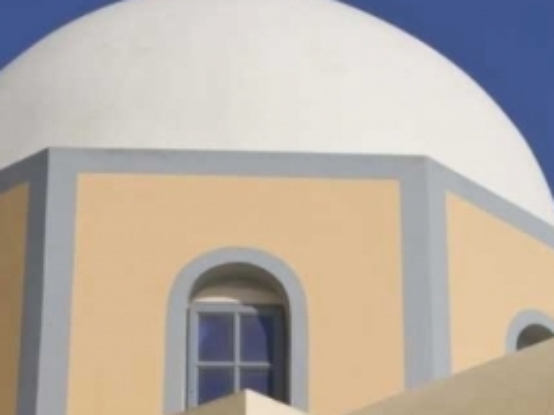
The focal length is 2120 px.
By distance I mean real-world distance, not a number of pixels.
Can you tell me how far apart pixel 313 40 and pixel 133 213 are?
1594 millimetres

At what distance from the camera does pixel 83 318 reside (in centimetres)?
966

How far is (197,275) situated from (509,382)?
141 inches

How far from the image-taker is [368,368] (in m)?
9.54

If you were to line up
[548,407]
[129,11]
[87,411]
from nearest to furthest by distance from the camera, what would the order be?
[548,407] → [87,411] → [129,11]

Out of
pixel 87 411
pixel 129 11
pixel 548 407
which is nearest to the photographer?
pixel 548 407

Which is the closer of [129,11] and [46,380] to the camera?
[46,380]

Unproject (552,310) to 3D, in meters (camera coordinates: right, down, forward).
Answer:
(1.35, 0.51, 10.29)

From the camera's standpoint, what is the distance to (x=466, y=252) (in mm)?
9956

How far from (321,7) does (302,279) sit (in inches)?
86.1

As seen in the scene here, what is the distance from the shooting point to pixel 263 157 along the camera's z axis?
9948mm

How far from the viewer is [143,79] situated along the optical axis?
34.6ft

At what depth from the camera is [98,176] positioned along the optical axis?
32.7 feet

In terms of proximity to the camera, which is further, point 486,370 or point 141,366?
point 141,366

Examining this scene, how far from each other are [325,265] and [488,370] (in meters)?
3.19

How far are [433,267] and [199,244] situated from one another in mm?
1081

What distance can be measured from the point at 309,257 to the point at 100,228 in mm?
975

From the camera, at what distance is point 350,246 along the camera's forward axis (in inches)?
385

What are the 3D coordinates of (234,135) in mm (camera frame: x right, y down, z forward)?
(-204, -349, 10248)

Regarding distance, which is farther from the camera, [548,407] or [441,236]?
[441,236]

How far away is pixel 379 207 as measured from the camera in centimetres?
987

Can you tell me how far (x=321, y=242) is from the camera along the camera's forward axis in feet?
32.1

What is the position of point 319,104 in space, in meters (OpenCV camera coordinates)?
(0.21, -0.51, 10.41)
